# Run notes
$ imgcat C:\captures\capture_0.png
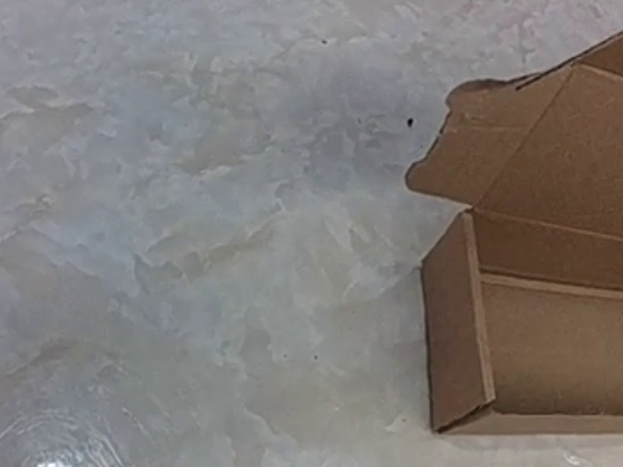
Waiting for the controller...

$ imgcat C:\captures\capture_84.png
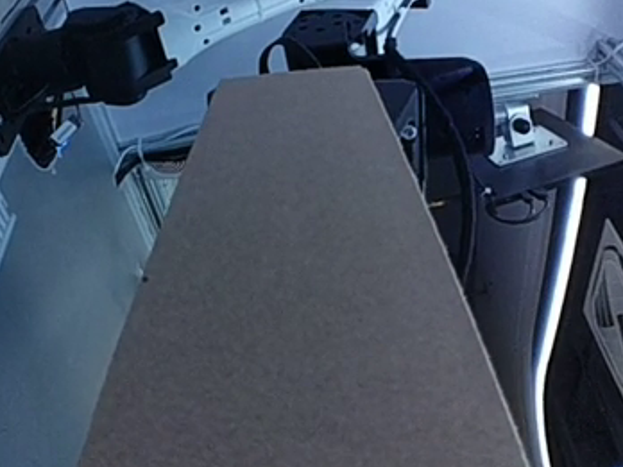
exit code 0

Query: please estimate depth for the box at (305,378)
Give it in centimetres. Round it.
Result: 7 cm.
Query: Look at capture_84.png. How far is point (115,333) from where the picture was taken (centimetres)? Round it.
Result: 72 cm.
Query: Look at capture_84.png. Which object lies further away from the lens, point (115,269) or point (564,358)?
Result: Point (564,358).
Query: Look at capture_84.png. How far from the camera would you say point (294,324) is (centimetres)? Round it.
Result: 8 cm.
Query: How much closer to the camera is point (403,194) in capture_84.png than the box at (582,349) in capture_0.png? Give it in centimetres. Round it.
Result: 21 cm.
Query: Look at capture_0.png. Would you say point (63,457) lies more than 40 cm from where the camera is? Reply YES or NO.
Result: NO.
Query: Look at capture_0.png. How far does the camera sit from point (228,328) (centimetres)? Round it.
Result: 28 cm.
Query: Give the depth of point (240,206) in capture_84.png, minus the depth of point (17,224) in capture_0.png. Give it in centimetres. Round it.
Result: -17 cm.
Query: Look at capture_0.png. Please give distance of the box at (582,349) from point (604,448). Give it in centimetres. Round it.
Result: 6 cm.
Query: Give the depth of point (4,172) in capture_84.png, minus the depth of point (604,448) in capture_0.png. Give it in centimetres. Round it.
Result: 20 cm.
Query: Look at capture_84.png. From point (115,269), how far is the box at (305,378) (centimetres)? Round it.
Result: 74 cm.
